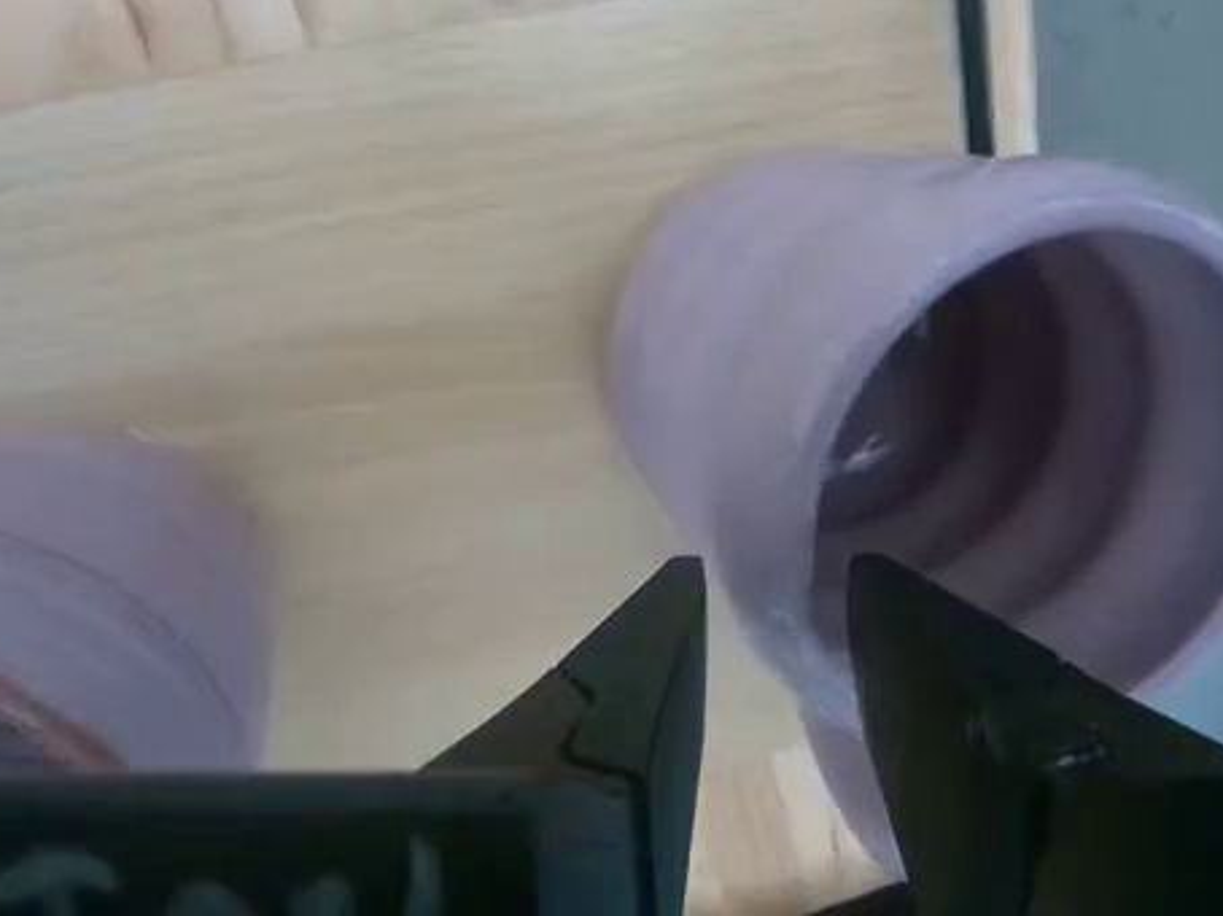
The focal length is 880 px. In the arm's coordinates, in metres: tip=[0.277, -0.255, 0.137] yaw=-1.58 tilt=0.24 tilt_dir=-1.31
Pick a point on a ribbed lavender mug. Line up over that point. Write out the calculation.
Ribbed lavender mug: pixel (47, 604)
Going straight down, the gripper lands at: (636, 391)
Error right in the picture: about -0.085 m
Error up in the picture: about 0.001 m
Picture right, in the arm's axes = (cos(yaw), sin(yaw)) = (cos(-1.58), sin(-1.58)) = (-0.009, -1.000)
Picture up, in the arm's axes = (-sin(yaw), cos(yaw)) = (1.000, -0.009)
Move = error right * picture right + error up * picture up = -0.085 * (-0.009, -1.000) + 0.001 * (1.000, -0.009) = (0.002, 0.085) m
New position = tip + move = (0.277, -0.255) + (0.002, 0.085) = (0.279, -0.170) m
Length of the move = sqrt(0.002^2 + 0.085^2) = 0.085 m
Lined up to begin with (within 0.02 m)? 0.085 >= 0.02, so no
